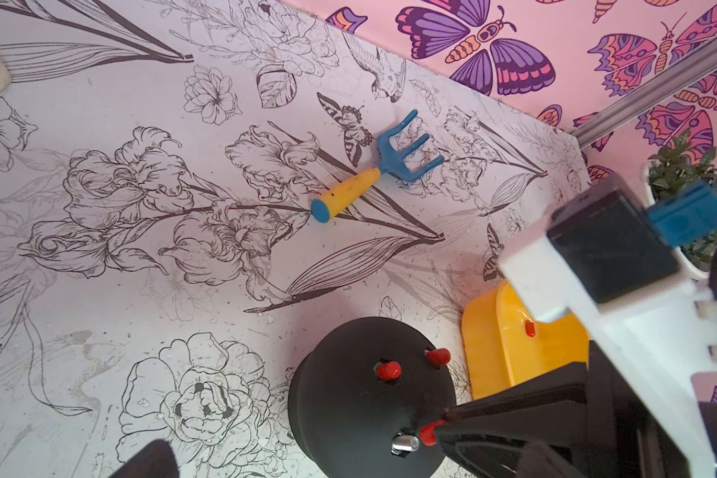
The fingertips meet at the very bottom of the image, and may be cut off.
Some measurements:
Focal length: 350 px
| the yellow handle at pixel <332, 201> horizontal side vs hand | left |
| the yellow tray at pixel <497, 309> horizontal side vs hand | right |
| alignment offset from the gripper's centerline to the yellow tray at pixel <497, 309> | right: 0.154 meters, down: 0.116 meters |
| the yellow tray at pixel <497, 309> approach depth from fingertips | 0.242 meters |
